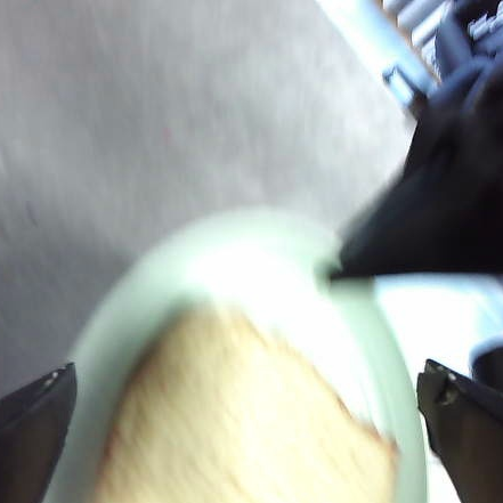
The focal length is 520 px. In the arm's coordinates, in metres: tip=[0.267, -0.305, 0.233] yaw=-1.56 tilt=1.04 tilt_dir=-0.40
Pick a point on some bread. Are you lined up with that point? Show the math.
Bread: pixel (241, 444)
Going straight down, the gripper lands at: (177, 417)
Gap right in the picture ≈ 0.019 m
Gap up in the picture ≈ -0.007 m
Picture right, in the arm's axes = (cos(yaw), sin(yaw)) = (cos(-1.56), sin(-1.56)) = (0.011, -1.000)
Picture up, in the arm's axes = (-sin(yaw), cos(yaw)) = (1.000, 0.011)
Move = gap right × picture right + gap up × picture up = 0.019 × (0.011, -1.000) + (-0.007) × (1.000, 0.011) = (-0.007, -0.019) m
New position = tip + move = (0.267, -0.305) + (-0.007, -0.019) = (0.260, -0.324) m
Length of the move = √((-0.007)² + (-0.019)²) = 0.02025 m
Lined up (within 0.02 m)? 0.02025 ≥ 0.02, so no
